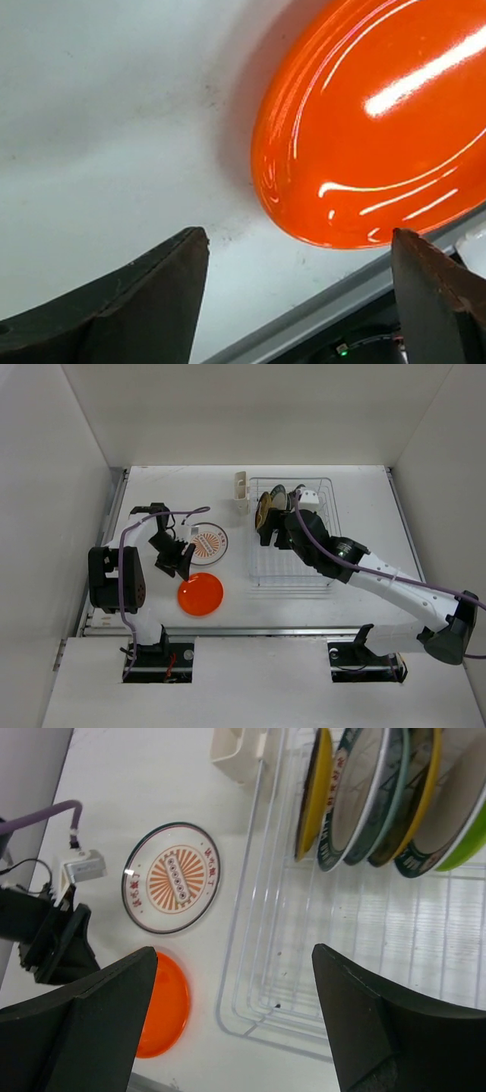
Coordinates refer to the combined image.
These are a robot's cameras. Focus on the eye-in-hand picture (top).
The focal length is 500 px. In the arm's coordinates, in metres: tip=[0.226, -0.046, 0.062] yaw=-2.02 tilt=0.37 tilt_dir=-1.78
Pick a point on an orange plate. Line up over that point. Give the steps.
Orange plate: at (433, 82)
Spot straight below the gripper: (260, 158)
Offset right in the image ≈ 0.075 m
Offset up in the image ≈ 0.005 m
Image right, in the arm's axes = (cos(yaw), sin(yaw)) = (cos(-2.02), sin(-2.02)) = (-0.434, -0.901)
Image up, in the arm's axes = (-sin(yaw), cos(yaw)) = (0.901, -0.434)
Move = offset right × image right + offset up × image up = 0.075 × (-0.434, -0.901) + 0.005 × (0.901, -0.434) = (-0.028, -0.070) m
Target = tip + move = (0.226, -0.046) + (-0.028, -0.070) = (0.198, -0.116) m
Distance to move = √((-0.028)² + (-0.070)²) = 0.075 m
Lined up to begin with (within 0.02 m)? 0.075 ≥ 0.02, so no
